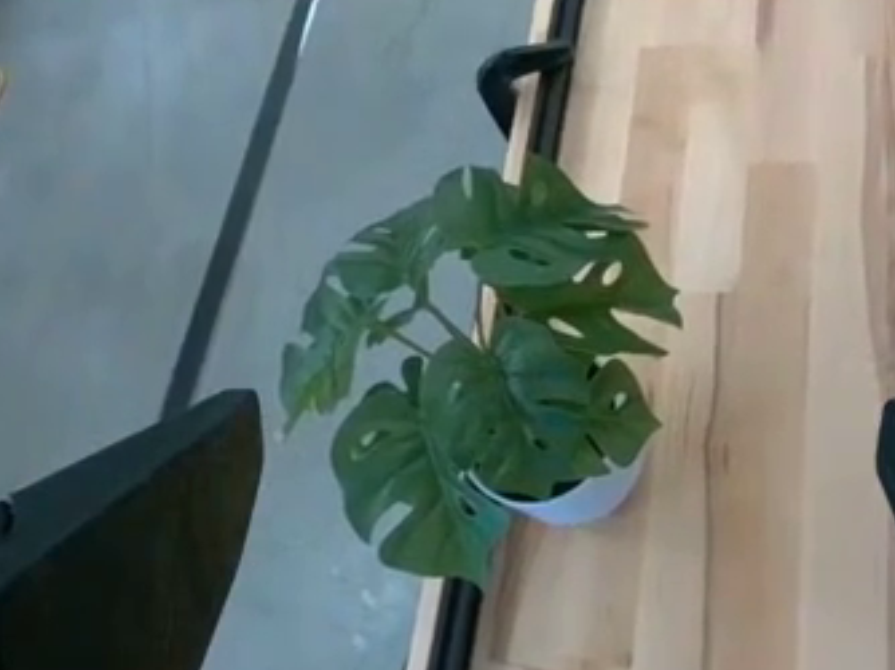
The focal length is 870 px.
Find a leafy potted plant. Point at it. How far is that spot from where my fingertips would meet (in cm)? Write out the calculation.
Where the fingertips would meet: at (575, 430), depth ≈ 11.0 cm
Leafy potted plant: at (507, 427), depth ≈ 35.7 cm
Ahead = object depth - fingertip depth = 35.7 - 11.0 = 24.7 cm
Right of the fingertips ≈ -0.5 cm
Down from the fingertips ≈ 4.2 cm
Distance = √(ahead² + right² + down²) = √(24.7² + (-0.5)² + 4.2²) = 25.1 cm
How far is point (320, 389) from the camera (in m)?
0.396
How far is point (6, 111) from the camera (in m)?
2.572
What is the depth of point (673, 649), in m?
0.481
